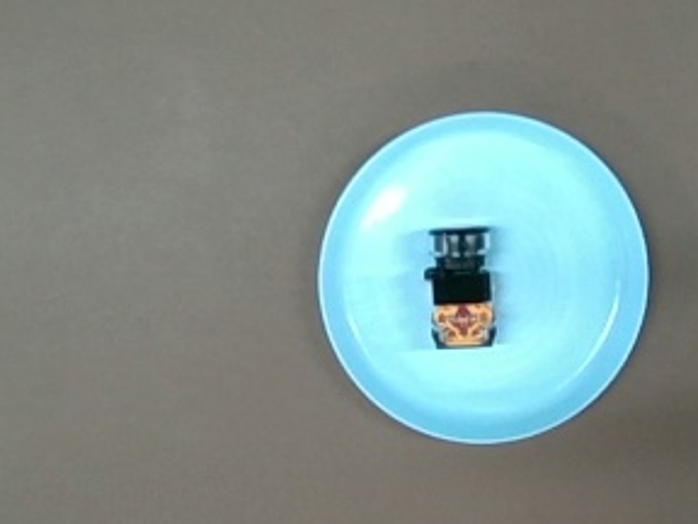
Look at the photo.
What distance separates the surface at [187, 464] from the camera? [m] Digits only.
0.575
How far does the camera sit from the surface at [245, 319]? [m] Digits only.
0.567
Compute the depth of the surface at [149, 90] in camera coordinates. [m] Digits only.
0.568
